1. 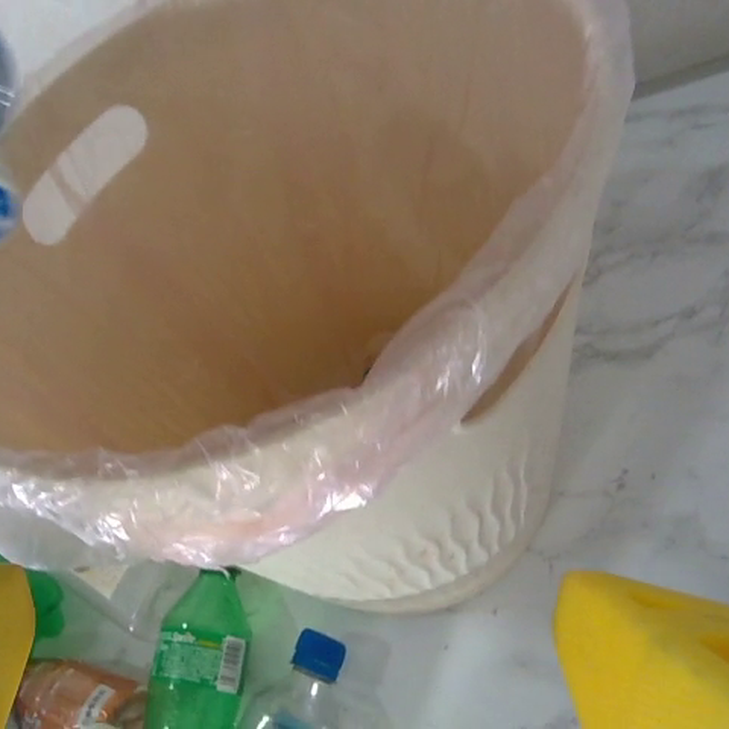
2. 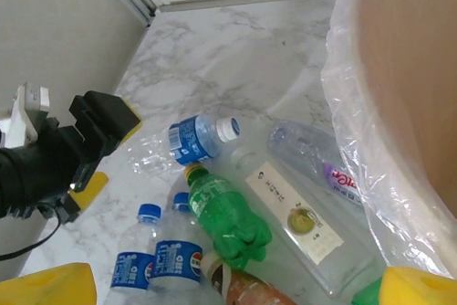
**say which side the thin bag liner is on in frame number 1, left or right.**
left

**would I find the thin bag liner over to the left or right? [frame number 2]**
right

